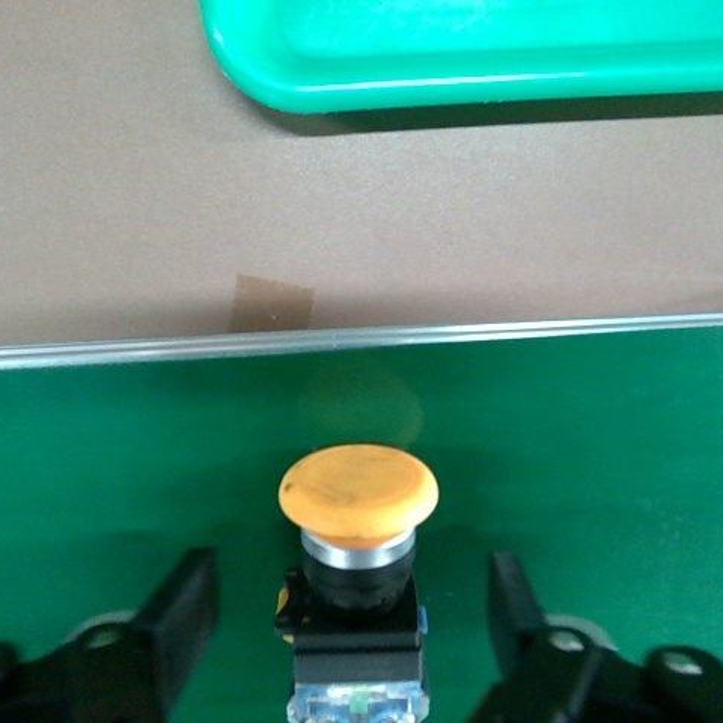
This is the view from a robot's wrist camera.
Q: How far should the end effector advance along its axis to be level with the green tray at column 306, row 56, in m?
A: Something like 0.053 metres.
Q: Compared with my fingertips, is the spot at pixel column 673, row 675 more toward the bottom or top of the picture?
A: The spot at pixel column 673, row 675 is nearer the bottom of the picture than the fingertips.
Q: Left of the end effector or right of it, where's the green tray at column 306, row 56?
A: That's left.
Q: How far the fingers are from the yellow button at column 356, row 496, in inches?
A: 1.6 inches, roughly.
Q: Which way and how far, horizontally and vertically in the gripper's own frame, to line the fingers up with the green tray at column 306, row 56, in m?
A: You'd move 0.019 metres to the left and 0.160 metres up.
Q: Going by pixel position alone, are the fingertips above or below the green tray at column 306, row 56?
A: The fingertips appear below the green tray at column 306, row 56 in the image.
